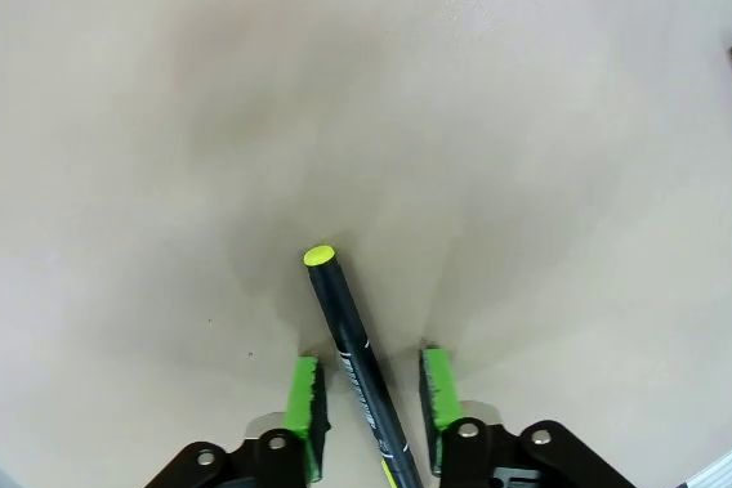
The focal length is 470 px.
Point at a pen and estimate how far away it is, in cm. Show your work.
Position in the image: (364, 379)
Edges: (352, 385), (382, 374)
Span in pixels = sqrt((382 - 352)^2 + (385 - 374)^2) = 32 px
True span ≈ 1.1 cm
Distance = focal length * true span / span in pixels = 470 * 1.1 / 32 = 16.2 cm
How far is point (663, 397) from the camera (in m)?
0.167
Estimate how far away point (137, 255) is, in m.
0.144
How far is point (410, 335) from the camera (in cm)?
15.3
